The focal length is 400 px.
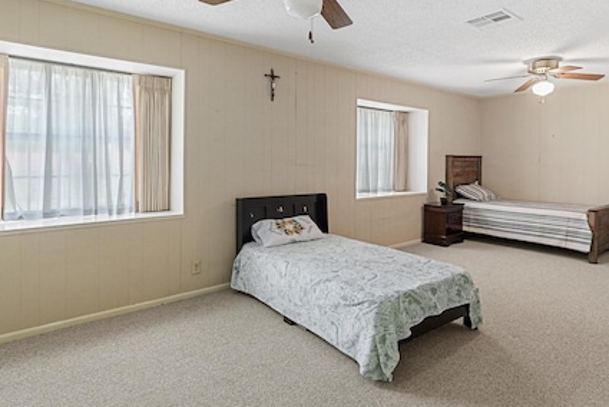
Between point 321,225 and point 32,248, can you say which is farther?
point 321,225

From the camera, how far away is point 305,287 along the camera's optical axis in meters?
2.97

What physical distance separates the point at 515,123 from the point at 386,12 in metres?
4.33

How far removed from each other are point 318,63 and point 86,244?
290cm

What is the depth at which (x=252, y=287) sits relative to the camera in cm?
369

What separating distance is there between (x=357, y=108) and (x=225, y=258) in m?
2.56

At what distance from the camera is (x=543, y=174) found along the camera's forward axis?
5.89m

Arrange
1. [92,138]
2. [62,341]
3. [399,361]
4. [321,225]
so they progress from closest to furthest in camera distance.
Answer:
1. [399,361]
2. [62,341]
3. [92,138]
4. [321,225]

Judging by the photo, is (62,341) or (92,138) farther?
(92,138)

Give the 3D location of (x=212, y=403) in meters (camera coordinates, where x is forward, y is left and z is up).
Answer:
(2.27, 0.46, -1.04)

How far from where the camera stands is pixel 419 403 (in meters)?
2.15

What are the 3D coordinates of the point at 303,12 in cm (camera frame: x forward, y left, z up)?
(204, 0, 103)

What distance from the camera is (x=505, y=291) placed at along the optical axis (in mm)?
3747

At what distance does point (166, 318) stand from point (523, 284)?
3.36m

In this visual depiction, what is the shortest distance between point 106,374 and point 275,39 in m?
2.95

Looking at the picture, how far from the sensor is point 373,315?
2.41m

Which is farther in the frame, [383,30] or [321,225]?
[321,225]

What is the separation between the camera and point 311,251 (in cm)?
354

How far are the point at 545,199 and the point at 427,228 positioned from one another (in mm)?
2000

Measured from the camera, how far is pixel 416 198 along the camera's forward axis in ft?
18.9

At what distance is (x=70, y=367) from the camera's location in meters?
2.70

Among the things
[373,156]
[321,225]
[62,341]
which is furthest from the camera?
[373,156]

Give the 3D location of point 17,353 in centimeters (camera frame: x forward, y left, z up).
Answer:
(292, 184, -95)
